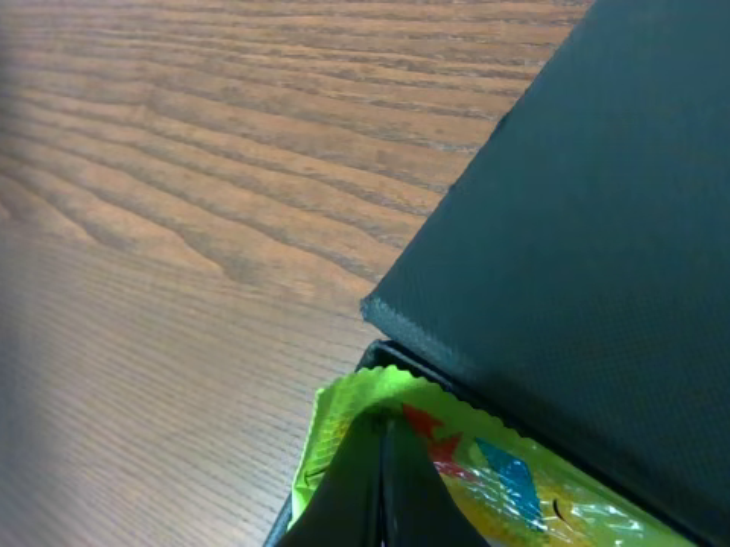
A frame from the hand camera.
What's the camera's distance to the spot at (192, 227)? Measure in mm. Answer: 216 millimetres.
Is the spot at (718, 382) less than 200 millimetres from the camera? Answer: Yes.
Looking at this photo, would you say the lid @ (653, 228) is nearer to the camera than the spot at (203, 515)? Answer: Yes.
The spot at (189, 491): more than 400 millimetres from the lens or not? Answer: No.
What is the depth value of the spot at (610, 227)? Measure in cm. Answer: 8.7 centimetres.
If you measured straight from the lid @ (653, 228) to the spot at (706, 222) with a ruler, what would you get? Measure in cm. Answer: 0.9 centimetres.
